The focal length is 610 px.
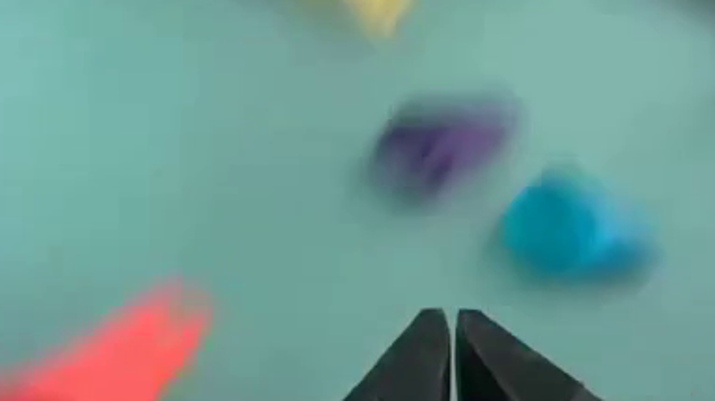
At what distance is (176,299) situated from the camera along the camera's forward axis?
284 mm

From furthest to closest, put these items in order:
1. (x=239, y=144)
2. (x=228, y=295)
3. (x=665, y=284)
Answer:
(x=665, y=284) > (x=239, y=144) > (x=228, y=295)

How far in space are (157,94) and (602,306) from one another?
284 mm

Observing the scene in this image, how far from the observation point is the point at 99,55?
0.33 m

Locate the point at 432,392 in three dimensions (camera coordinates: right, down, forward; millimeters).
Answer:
(9, 23, 71)

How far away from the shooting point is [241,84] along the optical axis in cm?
35.1

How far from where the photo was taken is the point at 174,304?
28.2 centimetres

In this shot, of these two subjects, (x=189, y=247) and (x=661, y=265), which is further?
(x=661, y=265)

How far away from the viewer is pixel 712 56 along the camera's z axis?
52.8 cm

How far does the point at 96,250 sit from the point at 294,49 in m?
0.17

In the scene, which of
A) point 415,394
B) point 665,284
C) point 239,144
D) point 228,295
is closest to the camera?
point 415,394

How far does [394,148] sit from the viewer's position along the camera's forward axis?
360mm

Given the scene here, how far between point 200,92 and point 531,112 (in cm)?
22.0

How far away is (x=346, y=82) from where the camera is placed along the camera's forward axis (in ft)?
1.23

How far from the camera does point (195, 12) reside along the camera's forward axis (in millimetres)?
364

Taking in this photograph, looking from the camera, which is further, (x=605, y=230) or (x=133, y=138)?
(x=605, y=230)

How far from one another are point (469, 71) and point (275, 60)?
13.4cm

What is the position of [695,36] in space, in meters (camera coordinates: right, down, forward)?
(0.307, -0.149, 0.534)

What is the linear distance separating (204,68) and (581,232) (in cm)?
23.7

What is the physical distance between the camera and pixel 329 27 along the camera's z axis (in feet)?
1.29

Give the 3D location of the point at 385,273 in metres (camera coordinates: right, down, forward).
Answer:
(0.015, 0.039, 0.324)

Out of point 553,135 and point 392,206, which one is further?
point 553,135
